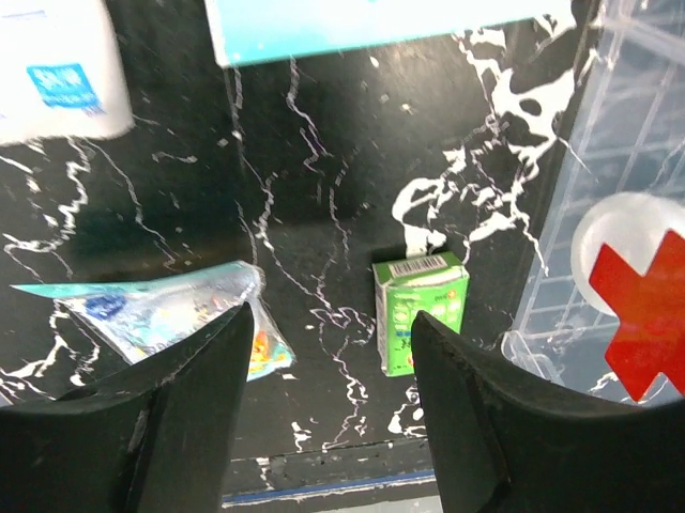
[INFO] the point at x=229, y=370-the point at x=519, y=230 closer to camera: point at x=229, y=370
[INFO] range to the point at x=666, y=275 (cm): 11.3
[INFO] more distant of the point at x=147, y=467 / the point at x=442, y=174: point at x=442, y=174
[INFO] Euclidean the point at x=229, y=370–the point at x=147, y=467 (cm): 4.9
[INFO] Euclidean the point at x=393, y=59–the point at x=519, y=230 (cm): 9.2
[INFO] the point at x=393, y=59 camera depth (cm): 12.3
